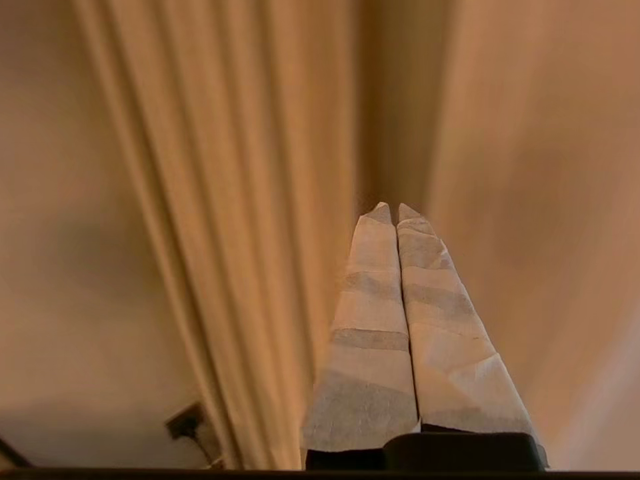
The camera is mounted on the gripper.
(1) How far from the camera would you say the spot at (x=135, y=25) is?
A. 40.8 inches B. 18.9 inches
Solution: B. 18.9 inches
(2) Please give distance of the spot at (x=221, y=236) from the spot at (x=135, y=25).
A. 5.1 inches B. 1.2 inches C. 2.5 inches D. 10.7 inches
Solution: D. 10.7 inches
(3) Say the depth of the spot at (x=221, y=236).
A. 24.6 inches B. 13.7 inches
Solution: A. 24.6 inches
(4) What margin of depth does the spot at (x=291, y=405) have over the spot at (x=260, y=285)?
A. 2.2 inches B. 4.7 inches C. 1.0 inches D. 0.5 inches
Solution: B. 4.7 inches
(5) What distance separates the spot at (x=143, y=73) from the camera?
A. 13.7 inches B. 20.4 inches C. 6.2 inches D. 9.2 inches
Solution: B. 20.4 inches
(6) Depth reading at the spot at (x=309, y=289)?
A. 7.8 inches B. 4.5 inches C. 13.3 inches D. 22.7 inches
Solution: D. 22.7 inches
